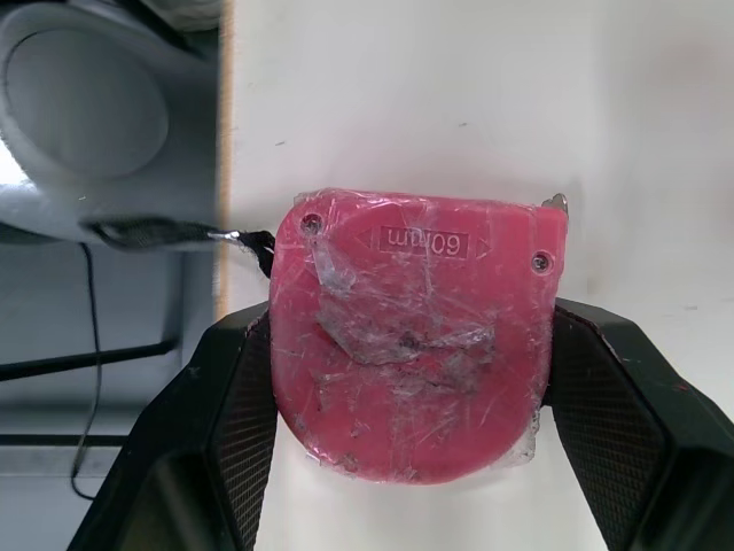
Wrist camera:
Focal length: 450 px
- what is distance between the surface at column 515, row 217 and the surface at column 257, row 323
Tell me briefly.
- roughly 0.052 meters
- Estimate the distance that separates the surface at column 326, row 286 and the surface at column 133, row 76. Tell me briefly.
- 0.171 meters or so.
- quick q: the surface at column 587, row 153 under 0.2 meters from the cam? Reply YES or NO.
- YES
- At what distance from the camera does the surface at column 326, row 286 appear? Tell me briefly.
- Approximately 0.083 meters.
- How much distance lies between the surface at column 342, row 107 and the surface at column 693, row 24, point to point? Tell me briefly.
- I get 0.083 meters.
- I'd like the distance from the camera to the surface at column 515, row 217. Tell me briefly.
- Its depth is about 0.084 meters.
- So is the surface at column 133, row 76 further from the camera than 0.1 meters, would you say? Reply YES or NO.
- YES
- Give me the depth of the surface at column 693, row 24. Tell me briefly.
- It's 0.103 meters away.
